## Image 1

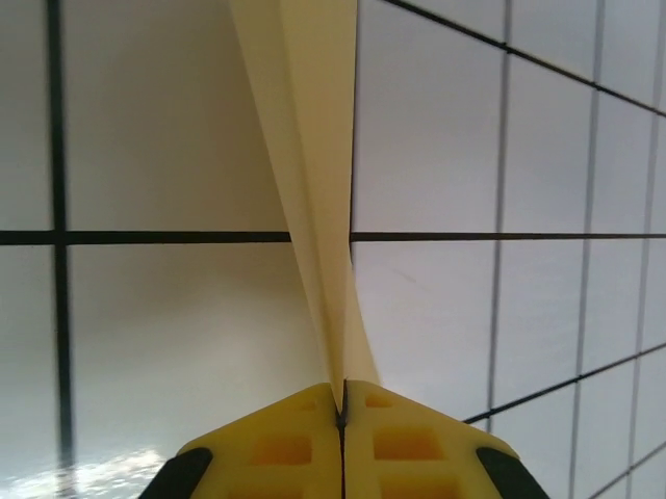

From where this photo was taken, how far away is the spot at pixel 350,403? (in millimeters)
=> 77
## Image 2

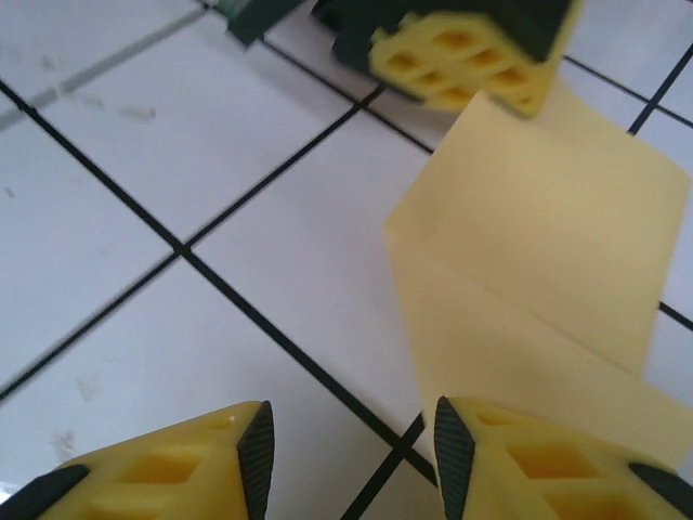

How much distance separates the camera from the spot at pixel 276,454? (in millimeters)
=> 125
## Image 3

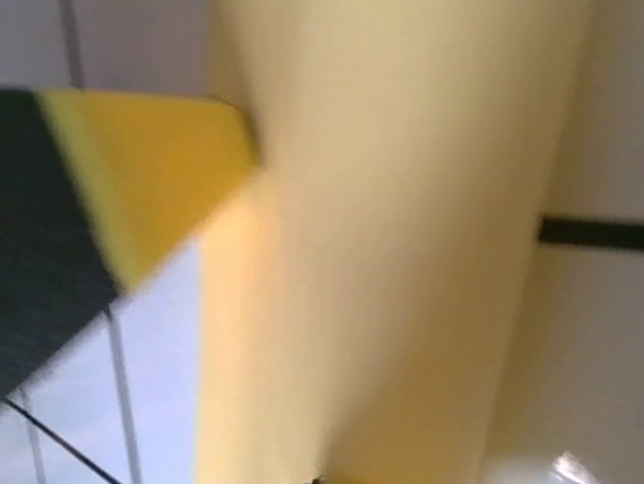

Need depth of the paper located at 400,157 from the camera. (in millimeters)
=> 104
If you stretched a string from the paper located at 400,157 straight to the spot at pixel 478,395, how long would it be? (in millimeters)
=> 39
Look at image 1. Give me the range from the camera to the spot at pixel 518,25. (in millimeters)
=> 221
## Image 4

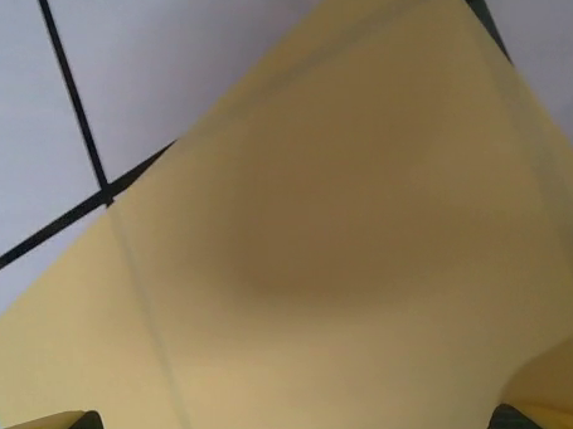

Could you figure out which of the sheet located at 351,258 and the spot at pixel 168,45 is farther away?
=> spot at pixel 168,45
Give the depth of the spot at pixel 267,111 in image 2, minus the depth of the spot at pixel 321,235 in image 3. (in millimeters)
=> 68
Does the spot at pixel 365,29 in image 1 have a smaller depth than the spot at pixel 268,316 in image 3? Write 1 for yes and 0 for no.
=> 0
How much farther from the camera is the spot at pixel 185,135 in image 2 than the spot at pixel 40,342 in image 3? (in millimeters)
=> 73
